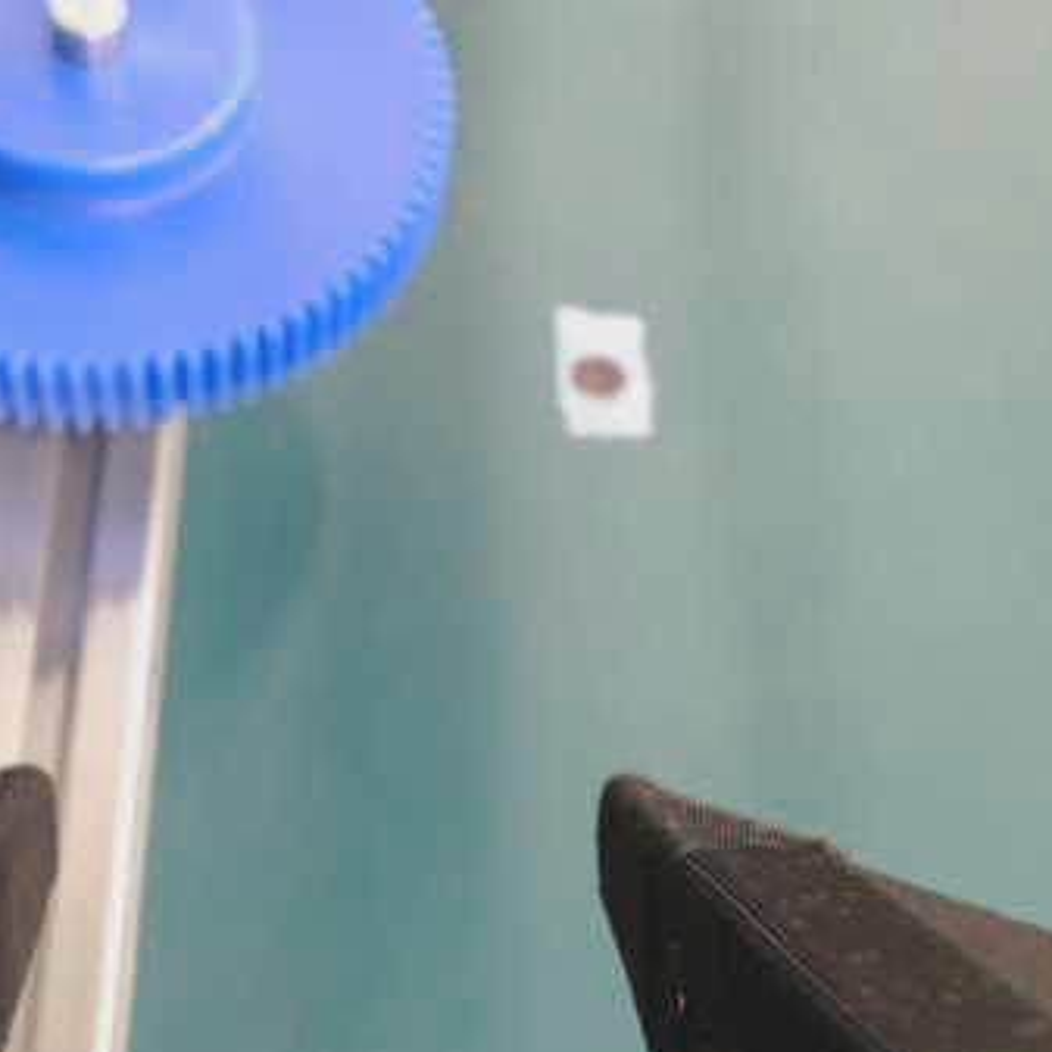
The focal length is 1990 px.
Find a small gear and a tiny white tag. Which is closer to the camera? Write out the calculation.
Small gear: pixel (73, 216), depth ≈ 32.7 cm
Tiny white tag: pixel (600, 344), depth ≈ 40.6 cm
Compare the depths: 32.7 < 40.6
Closer to the camera: small gear
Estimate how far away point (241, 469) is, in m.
0.384
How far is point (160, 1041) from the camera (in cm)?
32.6
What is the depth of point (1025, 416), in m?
0.405
